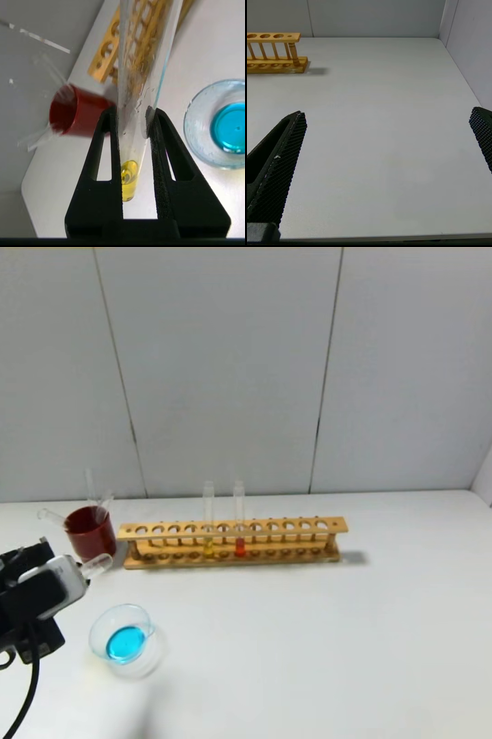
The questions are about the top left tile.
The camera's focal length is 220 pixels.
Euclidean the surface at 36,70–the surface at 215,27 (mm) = 353
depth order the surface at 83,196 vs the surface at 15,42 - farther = surface at 15,42
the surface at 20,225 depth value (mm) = 698
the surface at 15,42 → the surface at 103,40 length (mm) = 219
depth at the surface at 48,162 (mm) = 520
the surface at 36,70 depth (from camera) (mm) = 464
